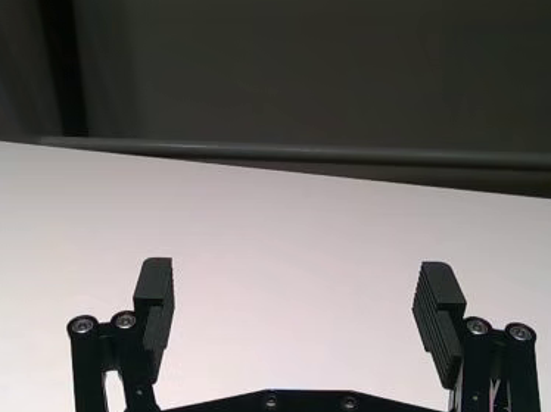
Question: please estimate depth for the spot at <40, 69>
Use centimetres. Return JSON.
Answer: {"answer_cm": 94.1}

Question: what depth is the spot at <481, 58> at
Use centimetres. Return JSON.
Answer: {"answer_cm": 88.6}

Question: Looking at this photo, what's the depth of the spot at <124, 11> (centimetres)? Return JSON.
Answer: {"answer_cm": 89.1}

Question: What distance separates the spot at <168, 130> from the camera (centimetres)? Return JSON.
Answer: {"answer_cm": 99.3}

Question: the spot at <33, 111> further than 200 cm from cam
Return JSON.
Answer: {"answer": false}

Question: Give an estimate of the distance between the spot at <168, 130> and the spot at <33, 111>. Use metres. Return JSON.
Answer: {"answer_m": 0.220}

